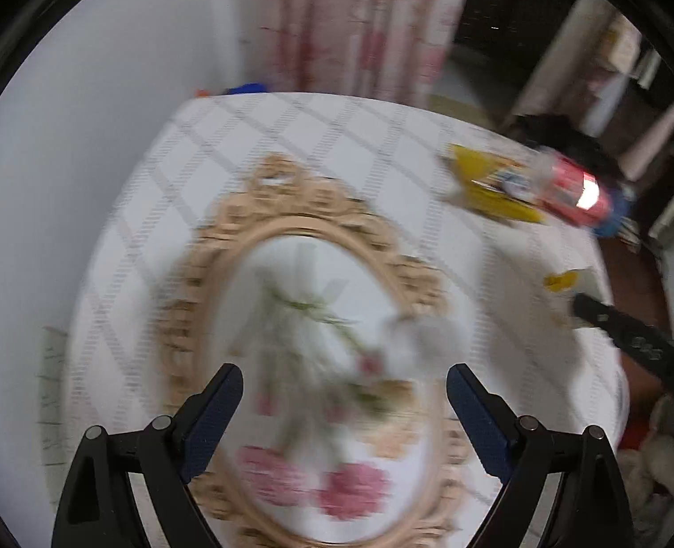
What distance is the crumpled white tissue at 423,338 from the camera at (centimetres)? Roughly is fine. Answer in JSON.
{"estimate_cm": 17}
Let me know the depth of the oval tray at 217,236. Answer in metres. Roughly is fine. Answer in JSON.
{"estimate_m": 0.19}
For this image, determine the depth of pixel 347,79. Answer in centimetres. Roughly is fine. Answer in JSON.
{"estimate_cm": 69}
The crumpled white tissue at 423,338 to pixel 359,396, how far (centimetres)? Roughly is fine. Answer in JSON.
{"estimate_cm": 6}
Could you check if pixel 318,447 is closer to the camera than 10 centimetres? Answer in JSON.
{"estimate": false}
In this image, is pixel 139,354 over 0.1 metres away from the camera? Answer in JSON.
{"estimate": true}
